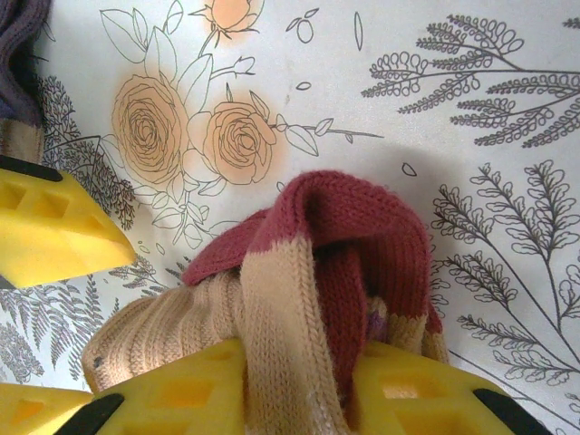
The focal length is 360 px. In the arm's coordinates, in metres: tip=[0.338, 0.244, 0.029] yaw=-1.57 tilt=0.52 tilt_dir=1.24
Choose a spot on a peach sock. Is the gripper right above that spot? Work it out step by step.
Peach sock: pixel (299, 272)
Where the gripper would land: (329, 312)
Error right in the image: about 0.012 m, ignoring height (the point only appears left of the landing spot because of the viewpoint)
Error up in the image: about 0.034 m
Image right, in the arm's axes = (cos(yaw), sin(yaw)) = (cos(-1.57), sin(-1.57)) = (0.001, -1.000)
Image up, in the arm's axes = (-sin(yaw), cos(yaw)) = (1.000, 0.001)
Move = error right * image right + error up * image up = 0.012 * (0.001, -1.000) + 0.034 * (1.000, 0.001) = (0.034, -0.012) m
New position = tip + move = (0.338, 0.244) + (0.034, -0.012) = (0.372, 0.232) m
Distance to move = sqrt(0.034^2 + (-0.012)^2) = 0.036 m
Lined up (within 0.02 m)? 0.036 >= 0.02, so no
